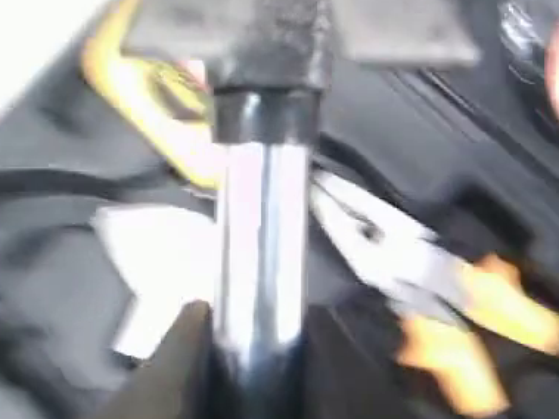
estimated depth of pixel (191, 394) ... 86 millimetres
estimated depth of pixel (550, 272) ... 223 millimetres
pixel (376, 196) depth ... 227 millimetres
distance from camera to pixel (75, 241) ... 230 millimetres
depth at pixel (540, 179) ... 224 millimetres
